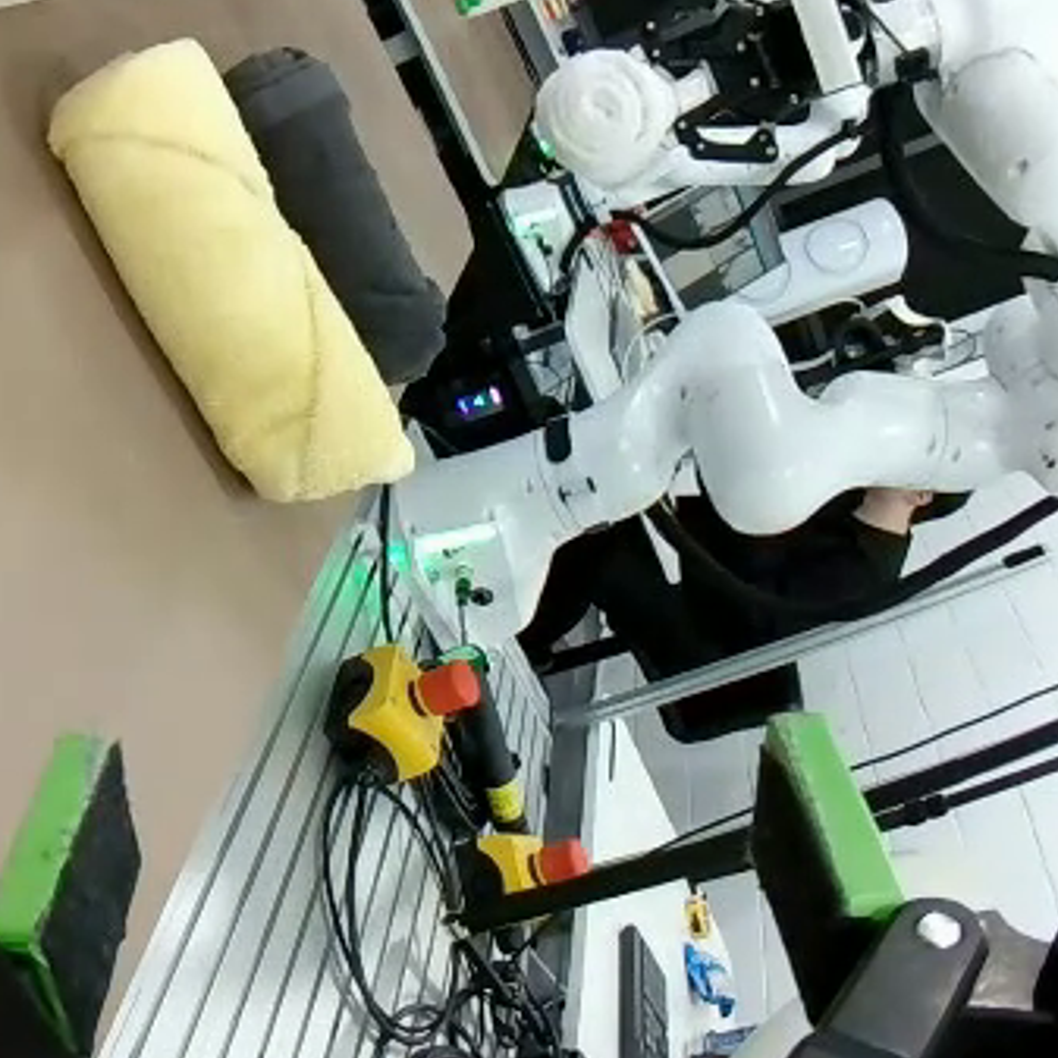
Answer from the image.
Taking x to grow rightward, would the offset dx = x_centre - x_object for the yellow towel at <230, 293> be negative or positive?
Positive.

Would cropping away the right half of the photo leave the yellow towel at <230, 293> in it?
Yes.

